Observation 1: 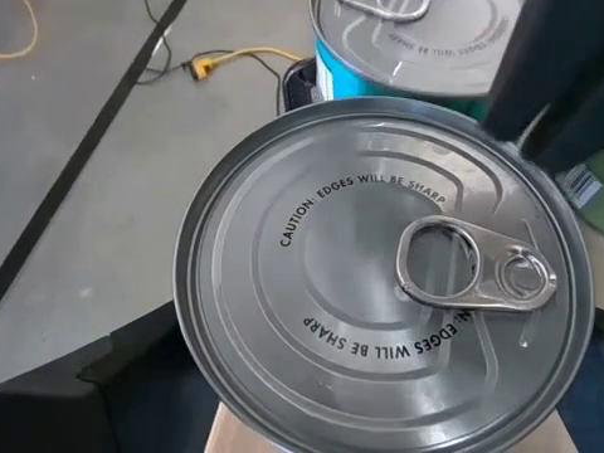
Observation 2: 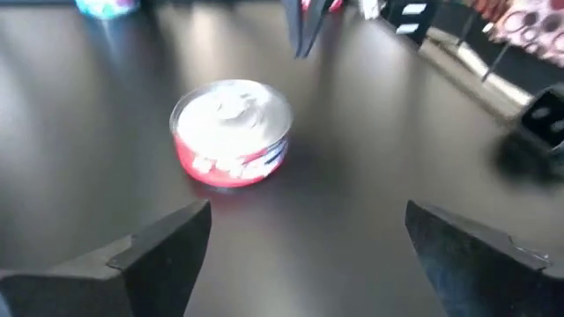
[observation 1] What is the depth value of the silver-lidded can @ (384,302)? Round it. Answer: Looks like 3 inches.
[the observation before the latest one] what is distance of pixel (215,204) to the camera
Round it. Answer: It's about 4 inches away.
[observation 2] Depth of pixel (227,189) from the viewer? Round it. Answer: It's 8 inches away.
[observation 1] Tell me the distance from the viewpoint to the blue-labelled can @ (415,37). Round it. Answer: It's about 5 inches away.
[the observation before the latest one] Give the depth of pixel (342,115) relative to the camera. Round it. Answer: I'd say 4 inches.
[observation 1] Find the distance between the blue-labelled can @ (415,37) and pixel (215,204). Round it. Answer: 3 inches
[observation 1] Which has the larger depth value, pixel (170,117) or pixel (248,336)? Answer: Pixel (170,117) is farther.
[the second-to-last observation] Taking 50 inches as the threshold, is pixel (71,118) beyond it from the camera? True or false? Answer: true
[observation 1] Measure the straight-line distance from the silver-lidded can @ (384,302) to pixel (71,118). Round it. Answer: The distance is about 73 inches.
